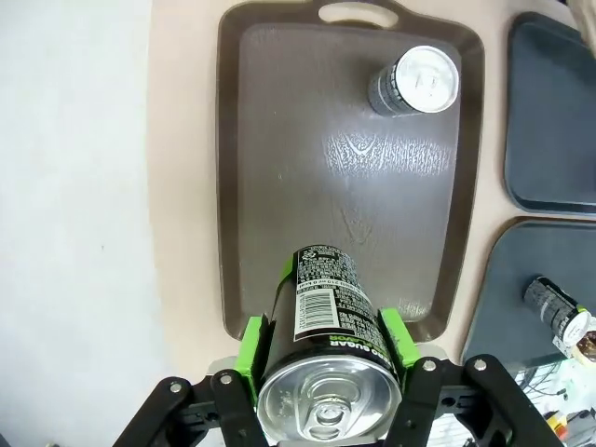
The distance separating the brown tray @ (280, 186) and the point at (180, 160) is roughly 11.9 centimetres.
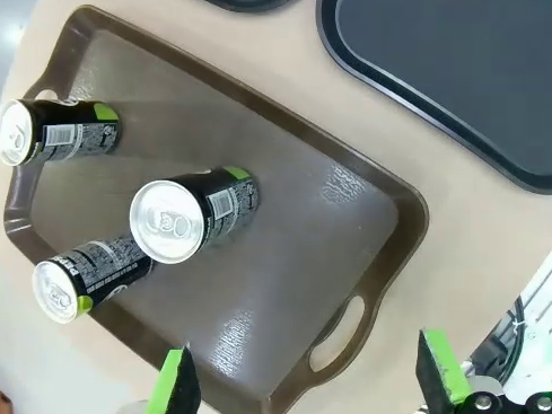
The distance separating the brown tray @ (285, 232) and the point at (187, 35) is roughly 19.7 centimetres.
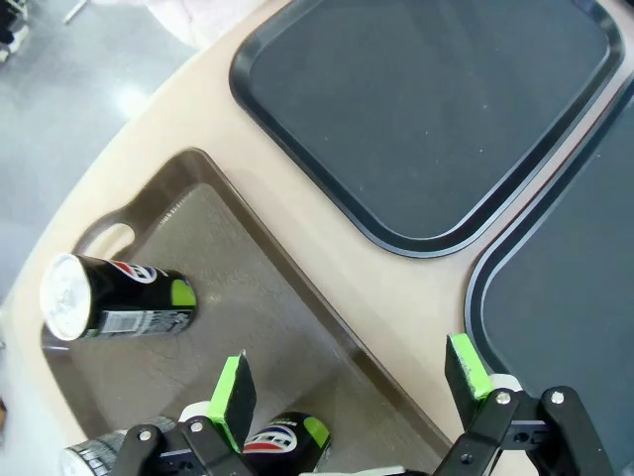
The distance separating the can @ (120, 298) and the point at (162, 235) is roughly 11.3 centimetres.
